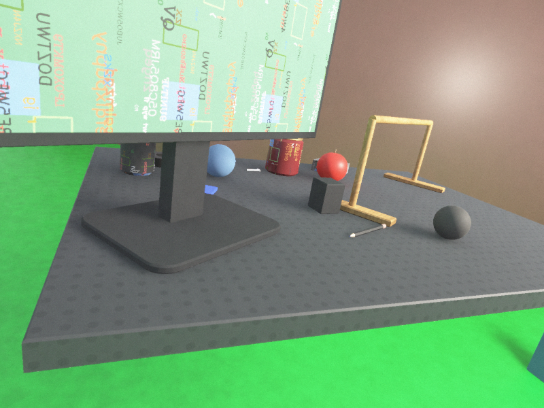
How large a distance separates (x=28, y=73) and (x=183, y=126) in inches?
6.40

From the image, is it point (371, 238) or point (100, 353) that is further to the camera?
point (371, 238)

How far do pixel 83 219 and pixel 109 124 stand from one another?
14.4 centimetres

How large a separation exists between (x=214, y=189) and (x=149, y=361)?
96.5 cm

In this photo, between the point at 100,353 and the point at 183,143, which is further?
the point at 183,143

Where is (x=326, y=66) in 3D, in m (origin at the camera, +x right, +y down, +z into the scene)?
(0.093, -0.238, 0.622)

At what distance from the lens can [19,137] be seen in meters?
0.289

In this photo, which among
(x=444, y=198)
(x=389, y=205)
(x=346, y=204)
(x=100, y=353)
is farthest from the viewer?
(x=444, y=198)

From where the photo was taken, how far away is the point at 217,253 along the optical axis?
0.409 metres

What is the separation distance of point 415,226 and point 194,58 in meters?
0.462

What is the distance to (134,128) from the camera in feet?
1.207

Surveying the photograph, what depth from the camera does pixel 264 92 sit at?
51.3 centimetres

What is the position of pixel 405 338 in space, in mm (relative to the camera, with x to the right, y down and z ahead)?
(626, 632, 1686)

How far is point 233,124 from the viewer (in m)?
0.483

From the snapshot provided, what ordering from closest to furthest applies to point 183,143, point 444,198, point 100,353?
point 100,353
point 183,143
point 444,198

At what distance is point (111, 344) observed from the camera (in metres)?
0.277

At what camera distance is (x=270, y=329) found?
32.8 cm

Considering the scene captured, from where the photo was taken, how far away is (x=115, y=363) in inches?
50.43

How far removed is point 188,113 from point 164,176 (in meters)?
0.086

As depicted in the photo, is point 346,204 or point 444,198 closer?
point 346,204

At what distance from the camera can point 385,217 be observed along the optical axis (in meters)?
0.620

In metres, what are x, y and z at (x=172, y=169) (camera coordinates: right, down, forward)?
(-0.122, -0.042, 0.440)

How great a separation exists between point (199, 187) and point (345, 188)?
0.435 meters
